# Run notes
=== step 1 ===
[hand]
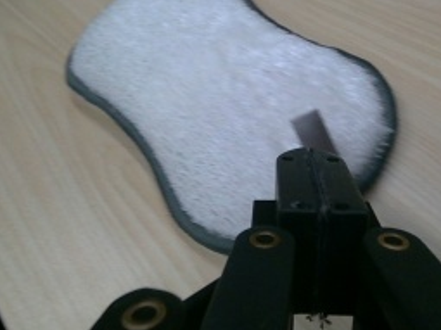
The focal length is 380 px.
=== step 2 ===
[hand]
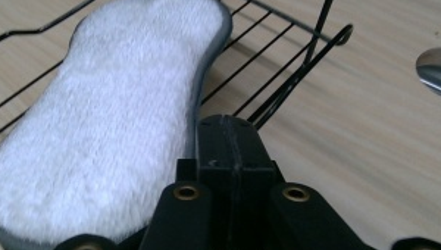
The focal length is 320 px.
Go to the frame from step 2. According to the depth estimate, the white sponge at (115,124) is 13.3 cm from the camera.
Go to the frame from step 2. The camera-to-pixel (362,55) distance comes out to 23.5 cm.
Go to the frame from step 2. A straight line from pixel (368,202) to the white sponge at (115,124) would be 13.7 cm long.
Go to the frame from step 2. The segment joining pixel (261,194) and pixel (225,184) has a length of 0.9 cm.
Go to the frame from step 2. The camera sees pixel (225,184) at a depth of 7.8 cm.
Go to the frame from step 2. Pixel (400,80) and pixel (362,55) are 3.0 cm apart.
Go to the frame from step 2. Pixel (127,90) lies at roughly 14.4 cm from the camera.
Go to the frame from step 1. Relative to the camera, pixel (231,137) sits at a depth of 15.8 cm.
